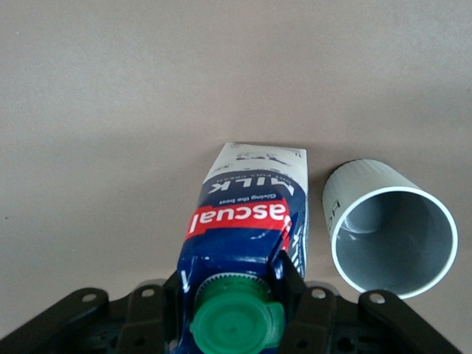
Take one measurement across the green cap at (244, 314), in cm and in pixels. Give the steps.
Physical size ≈ 3.4 cm
Edges: (195, 314), (283, 314)
Apparent size = 283 − 195 = 88 px
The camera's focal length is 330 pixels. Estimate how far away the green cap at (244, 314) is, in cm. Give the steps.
Distance = focal length × physical size ÷ apparent size = 330 × 3.4 ÷ 88 = 12.8 cm
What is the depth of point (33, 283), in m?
0.369
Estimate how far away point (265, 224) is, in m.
0.144
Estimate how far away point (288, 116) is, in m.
0.303
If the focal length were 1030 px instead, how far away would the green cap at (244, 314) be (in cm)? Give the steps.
Distance = focal length × physical size ÷ apparent size = 1030 × 3.4 ÷ 88 = 39.8 cm
